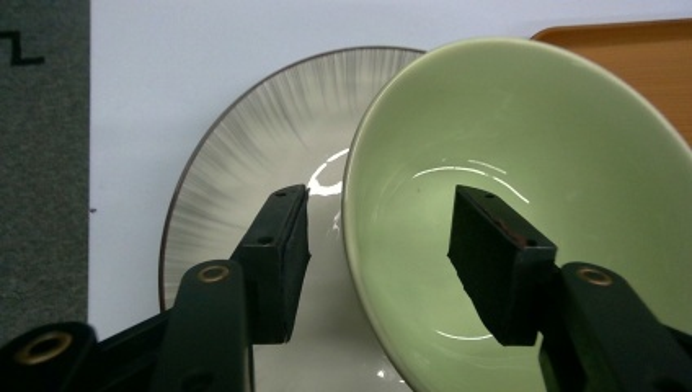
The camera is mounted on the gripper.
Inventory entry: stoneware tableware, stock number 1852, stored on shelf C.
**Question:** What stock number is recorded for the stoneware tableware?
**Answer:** 1852

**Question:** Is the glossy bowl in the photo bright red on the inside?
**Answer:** No, the inside of the bowl is pale green.

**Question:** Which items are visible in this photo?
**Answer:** A bowl, a plate, a brown tray and gripper fingers

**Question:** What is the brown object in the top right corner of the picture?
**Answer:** Part of a brown tray

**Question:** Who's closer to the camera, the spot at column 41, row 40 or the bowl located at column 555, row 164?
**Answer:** the bowl located at column 555, row 164

